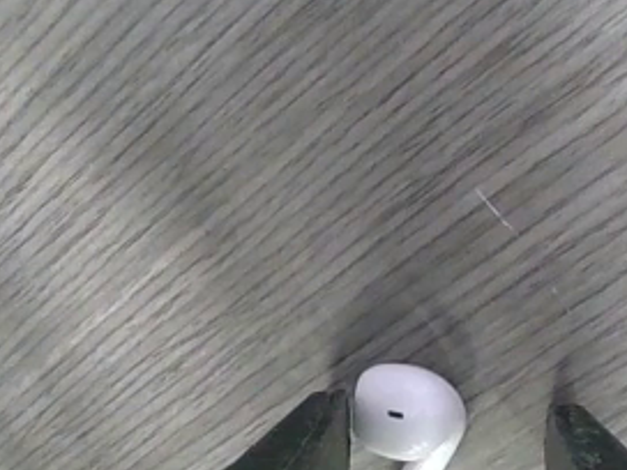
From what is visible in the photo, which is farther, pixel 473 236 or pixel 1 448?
pixel 1 448

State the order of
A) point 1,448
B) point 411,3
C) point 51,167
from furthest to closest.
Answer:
point 1,448
point 51,167
point 411,3

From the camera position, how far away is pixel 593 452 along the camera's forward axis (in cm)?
11.1

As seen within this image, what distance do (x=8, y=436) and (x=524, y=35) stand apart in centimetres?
11.8

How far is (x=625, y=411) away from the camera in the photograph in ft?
0.46

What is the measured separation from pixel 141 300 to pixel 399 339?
0.141ft

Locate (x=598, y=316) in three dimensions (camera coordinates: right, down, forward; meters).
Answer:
(0.044, 0.012, 0.134)

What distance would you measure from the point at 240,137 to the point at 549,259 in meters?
0.05

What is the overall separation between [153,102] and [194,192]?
0.047 ft

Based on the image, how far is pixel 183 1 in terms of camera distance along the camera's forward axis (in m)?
0.13

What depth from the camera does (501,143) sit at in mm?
128

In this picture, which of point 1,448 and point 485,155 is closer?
point 485,155

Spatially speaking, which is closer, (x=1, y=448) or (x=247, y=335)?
(x=247, y=335)

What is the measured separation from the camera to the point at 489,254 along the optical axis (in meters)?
0.14

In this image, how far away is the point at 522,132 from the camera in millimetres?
126

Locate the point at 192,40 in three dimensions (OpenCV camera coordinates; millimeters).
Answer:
(-16, -27, 134)

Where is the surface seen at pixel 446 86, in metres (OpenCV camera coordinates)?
(0.019, -0.021, 0.127)

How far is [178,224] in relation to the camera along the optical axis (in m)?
0.15

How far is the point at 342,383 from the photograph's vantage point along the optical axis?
0.495 ft

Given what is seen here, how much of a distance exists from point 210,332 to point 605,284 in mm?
65

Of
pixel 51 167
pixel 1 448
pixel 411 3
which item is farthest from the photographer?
pixel 1 448

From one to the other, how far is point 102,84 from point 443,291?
0.06 meters

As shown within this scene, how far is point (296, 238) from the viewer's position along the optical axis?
142 millimetres
